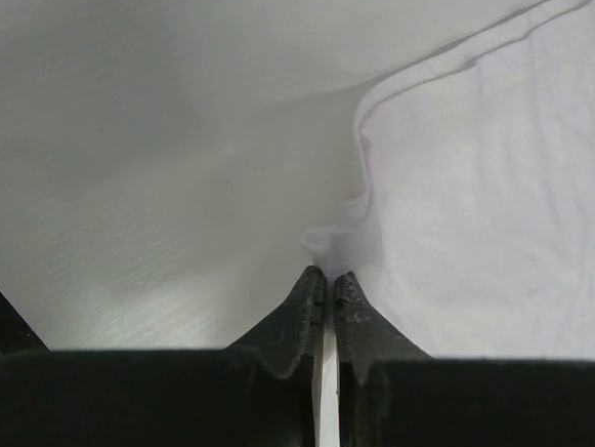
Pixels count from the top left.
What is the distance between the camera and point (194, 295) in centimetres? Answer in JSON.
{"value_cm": 20.5}
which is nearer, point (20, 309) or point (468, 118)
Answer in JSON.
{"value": "point (20, 309)"}
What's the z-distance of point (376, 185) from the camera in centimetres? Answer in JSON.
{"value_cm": 22.4}
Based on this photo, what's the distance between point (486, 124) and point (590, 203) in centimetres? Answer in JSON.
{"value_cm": 11.4}
